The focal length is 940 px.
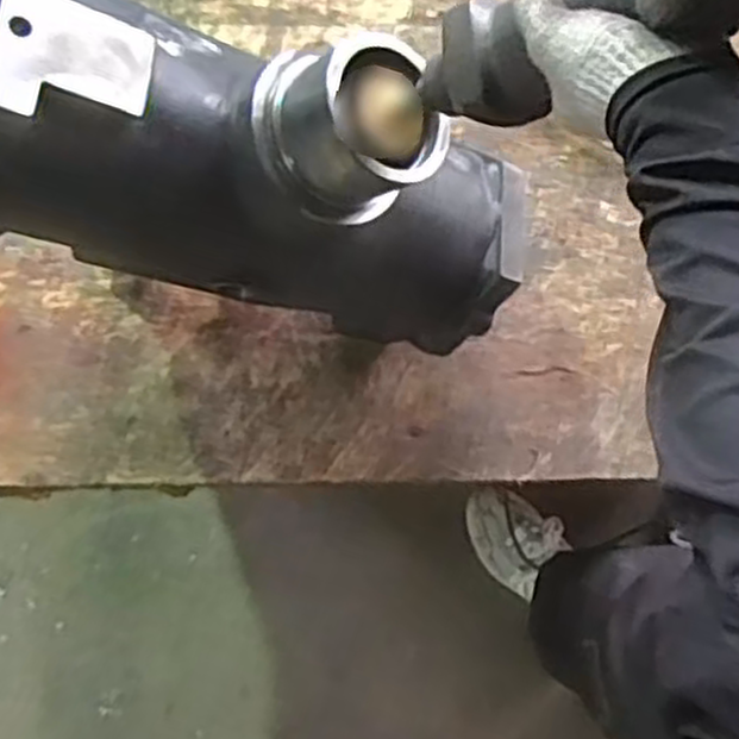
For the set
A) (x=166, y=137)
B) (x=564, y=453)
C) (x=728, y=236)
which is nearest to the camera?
(x=728, y=236)

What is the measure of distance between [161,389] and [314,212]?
12.87 inches

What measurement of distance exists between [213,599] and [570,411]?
0.651 metres

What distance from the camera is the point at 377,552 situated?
1.329 meters

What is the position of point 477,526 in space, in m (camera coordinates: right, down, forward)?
(0.151, 0.210, 1.276)

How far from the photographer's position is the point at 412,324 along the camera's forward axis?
0.779m

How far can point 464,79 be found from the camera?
49.4 cm

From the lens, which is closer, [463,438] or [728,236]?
[728,236]

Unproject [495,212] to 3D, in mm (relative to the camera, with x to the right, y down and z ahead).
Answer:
(104, -129, 751)

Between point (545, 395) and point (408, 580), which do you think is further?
point (408, 580)

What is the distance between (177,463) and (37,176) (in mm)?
340

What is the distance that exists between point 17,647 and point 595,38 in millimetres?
1138

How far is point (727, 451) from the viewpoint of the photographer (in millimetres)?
311

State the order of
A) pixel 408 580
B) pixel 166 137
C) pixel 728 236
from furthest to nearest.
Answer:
1. pixel 408 580
2. pixel 166 137
3. pixel 728 236

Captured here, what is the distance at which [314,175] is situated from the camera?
0.596 metres

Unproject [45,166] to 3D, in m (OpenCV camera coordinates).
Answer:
(-0.187, -0.121, 0.580)

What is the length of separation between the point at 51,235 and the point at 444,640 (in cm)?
86.1

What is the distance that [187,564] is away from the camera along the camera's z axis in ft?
4.289

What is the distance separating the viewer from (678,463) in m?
0.331

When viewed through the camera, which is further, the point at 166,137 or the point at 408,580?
the point at 408,580

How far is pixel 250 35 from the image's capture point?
0.934 meters

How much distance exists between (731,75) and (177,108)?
344mm

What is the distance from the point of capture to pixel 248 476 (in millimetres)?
858
